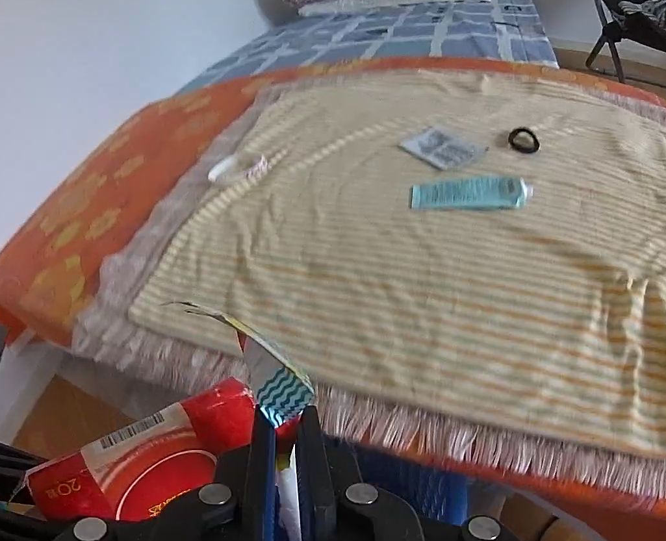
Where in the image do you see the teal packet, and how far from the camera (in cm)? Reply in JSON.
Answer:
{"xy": [469, 193], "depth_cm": 33.2}

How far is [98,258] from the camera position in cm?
45.2

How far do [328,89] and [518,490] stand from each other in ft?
1.809

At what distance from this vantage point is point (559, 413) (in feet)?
0.660

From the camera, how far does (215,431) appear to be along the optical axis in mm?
183

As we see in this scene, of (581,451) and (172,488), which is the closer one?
(172,488)

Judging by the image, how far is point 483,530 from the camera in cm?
6.2

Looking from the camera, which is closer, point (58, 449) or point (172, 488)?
point (172, 488)

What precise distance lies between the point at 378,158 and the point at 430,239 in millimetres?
135

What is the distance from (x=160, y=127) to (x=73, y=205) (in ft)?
0.814

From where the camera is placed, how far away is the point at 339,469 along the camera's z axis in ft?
0.278

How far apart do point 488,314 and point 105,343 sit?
0.334 m

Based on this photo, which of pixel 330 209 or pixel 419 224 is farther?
pixel 330 209

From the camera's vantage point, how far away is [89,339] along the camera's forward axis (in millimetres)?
346

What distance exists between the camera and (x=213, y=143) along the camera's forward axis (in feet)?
1.803

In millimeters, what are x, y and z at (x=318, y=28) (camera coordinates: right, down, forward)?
(-19, -763, 1096)

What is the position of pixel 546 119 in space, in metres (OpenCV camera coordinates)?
(0.257, -0.183, 0.404)

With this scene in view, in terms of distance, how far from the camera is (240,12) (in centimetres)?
123.6
